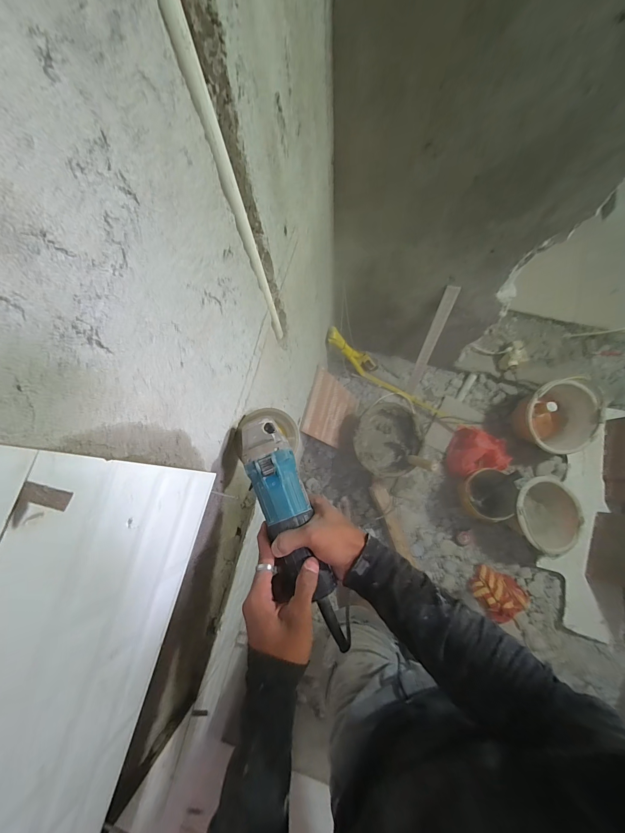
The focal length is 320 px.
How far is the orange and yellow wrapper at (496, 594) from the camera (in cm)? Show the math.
Edges: (475, 567), (517, 616)
Real size ≈ 24.4 cm
Size in the image = √((517 − 475)² + (616 − 567)²) = 65 px
Distance = focal length × real size / size in the image = 320 × 24.4 / 65 = 120.1 cm
